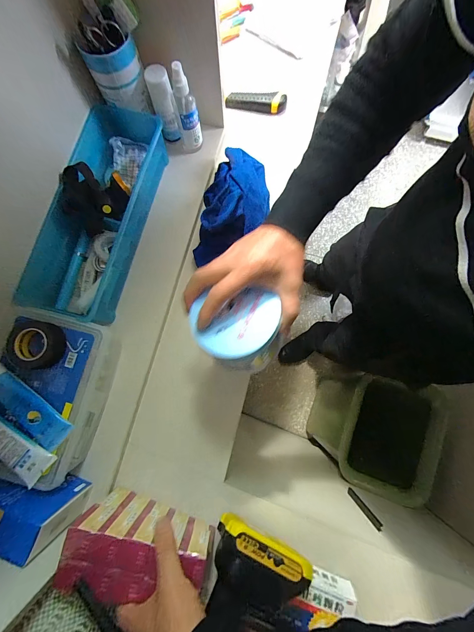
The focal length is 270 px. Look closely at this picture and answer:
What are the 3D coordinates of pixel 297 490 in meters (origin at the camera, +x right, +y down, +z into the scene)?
(0.117, 0.336, 0.521)

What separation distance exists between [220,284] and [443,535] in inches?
29.30

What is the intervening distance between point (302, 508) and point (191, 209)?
570 millimetres

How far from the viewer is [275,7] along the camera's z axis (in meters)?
0.679

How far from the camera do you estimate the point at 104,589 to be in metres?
0.310

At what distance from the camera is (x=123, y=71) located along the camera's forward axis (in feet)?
1.287

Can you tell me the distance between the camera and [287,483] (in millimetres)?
535

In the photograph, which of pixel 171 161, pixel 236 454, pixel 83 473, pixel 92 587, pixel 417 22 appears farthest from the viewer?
pixel 236 454

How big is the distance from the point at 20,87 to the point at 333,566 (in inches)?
35.64

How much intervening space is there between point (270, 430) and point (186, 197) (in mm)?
1050

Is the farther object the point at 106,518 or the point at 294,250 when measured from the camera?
the point at 106,518

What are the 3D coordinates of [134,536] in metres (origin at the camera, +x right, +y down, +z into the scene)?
(-0.122, 0.264, 0.323)

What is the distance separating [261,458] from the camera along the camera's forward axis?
625 millimetres

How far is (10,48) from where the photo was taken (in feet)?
1.276

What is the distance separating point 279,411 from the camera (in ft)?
4.073

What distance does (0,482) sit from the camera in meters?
0.347

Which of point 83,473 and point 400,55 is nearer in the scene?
point 400,55

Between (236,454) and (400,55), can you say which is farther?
(236,454)

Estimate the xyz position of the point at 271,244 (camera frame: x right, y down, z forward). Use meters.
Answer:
(0.037, -0.077, 0.290)

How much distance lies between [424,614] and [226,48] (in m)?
1.060

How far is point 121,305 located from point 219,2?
2.252 feet

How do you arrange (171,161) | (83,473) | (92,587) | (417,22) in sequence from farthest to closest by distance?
(171,161) → (83,473) → (92,587) → (417,22)

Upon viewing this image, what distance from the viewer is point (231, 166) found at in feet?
1.512
